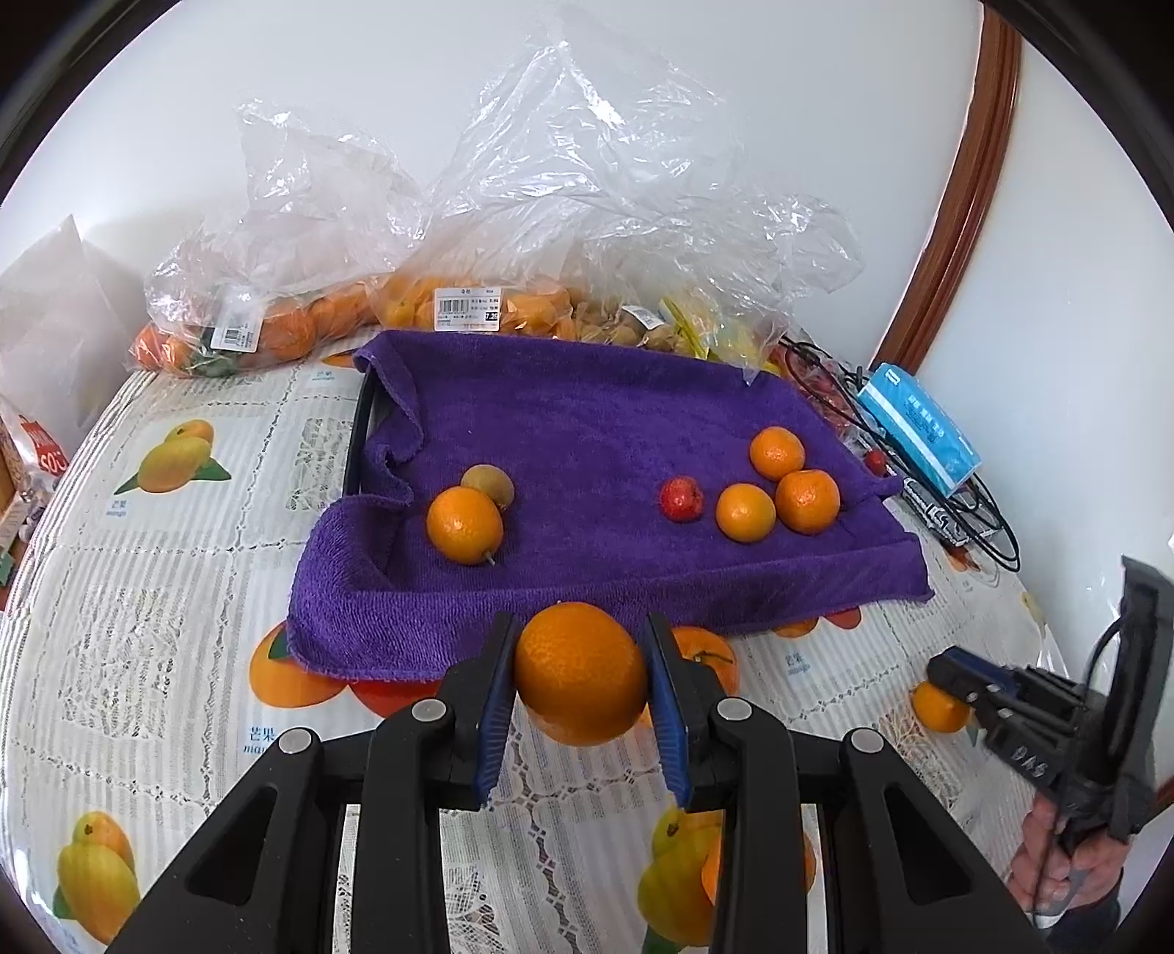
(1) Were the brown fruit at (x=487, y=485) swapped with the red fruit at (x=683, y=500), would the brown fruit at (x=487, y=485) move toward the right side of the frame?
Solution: yes
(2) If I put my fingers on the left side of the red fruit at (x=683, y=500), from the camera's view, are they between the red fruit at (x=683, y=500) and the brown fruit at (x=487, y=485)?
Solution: yes
